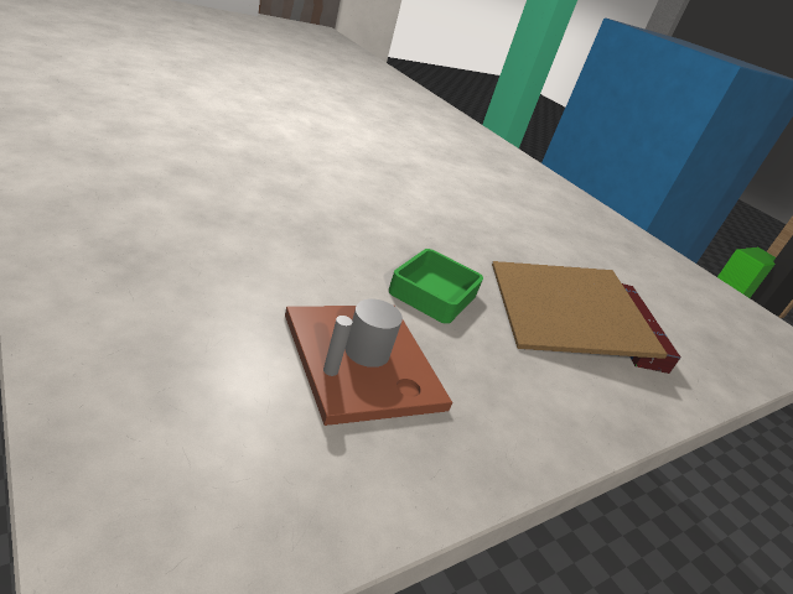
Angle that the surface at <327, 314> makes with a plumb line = 90°
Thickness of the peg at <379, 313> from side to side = 4 cm
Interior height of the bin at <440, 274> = 2 cm
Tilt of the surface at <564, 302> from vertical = 80°
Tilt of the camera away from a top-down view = 58°
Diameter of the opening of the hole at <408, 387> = 2 cm
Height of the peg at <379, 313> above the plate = 4 cm
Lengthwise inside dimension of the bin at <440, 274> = 8 cm
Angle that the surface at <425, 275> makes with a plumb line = 90°
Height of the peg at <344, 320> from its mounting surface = 5 cm
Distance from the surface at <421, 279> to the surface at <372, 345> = 18 cm
